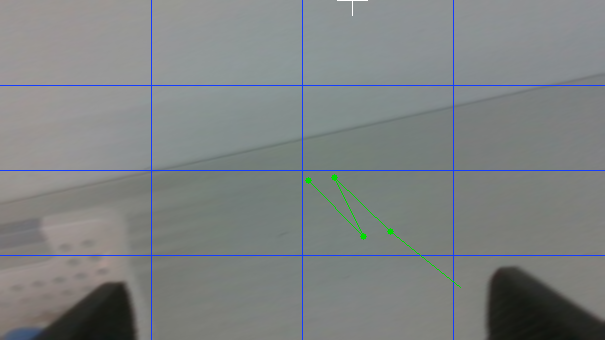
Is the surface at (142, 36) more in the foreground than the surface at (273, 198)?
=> Yes.
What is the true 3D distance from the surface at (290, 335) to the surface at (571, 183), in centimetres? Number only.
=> 31.7
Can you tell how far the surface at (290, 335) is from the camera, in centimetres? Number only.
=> 49.0
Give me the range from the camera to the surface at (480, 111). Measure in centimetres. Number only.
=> 66.0
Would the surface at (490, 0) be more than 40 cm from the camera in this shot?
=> Yes.
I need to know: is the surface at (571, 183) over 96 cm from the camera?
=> No.
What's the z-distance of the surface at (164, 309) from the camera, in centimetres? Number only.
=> 51.9
